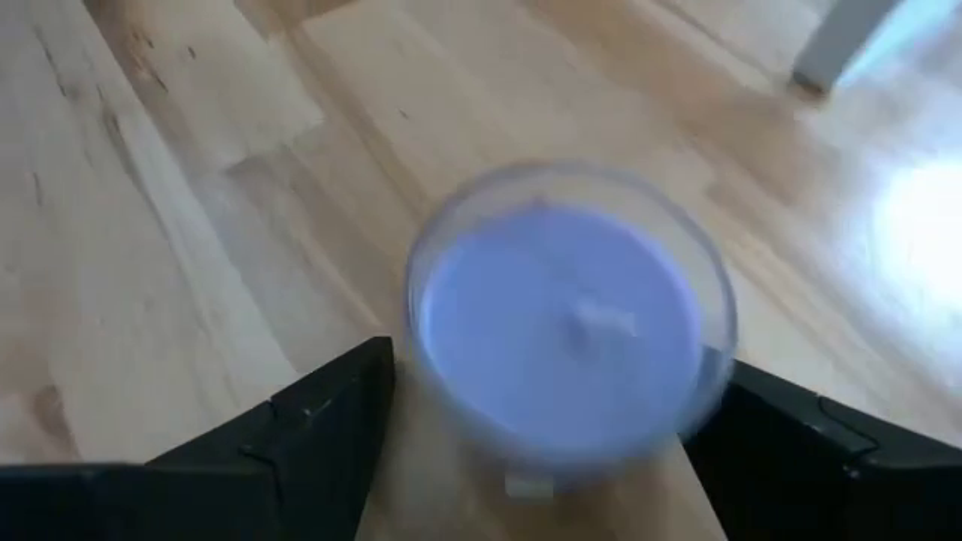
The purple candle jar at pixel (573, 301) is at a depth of 0.08 m.
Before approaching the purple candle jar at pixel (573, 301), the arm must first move 0.00 m to the right and 0.02 m up.
